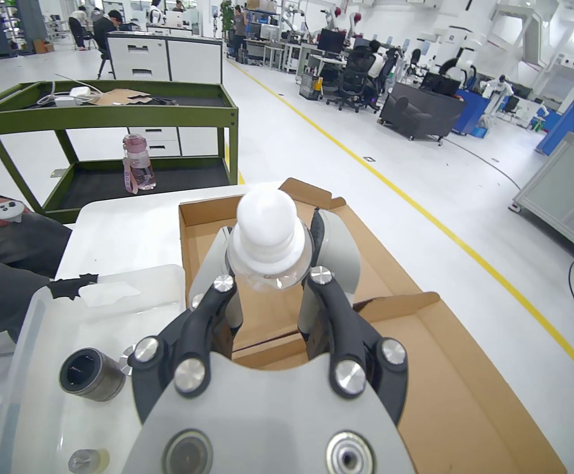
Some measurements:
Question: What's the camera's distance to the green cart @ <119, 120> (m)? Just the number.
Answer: 0.557

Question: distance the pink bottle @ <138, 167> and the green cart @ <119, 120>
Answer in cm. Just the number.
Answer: 29.8

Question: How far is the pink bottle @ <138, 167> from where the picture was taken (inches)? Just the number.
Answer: 32.4

